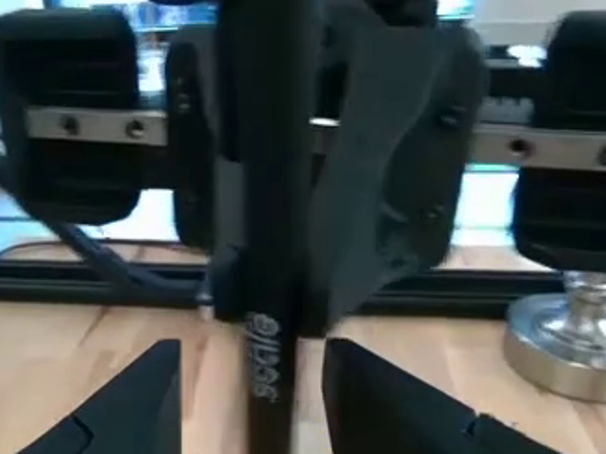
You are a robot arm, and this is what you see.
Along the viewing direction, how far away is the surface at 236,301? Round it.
9 centimeters
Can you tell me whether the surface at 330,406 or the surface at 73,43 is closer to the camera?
the surface at 330,406
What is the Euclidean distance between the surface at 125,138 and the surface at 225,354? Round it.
41 centimeters
